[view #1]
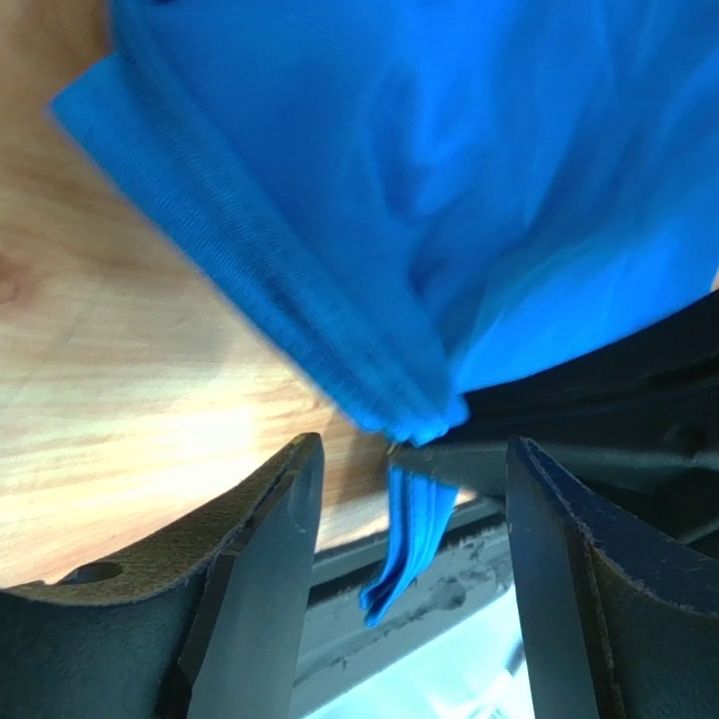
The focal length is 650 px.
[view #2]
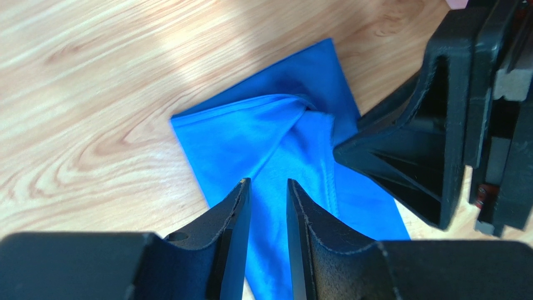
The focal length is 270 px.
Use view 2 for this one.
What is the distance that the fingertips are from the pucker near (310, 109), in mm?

Approximately 82 mm.

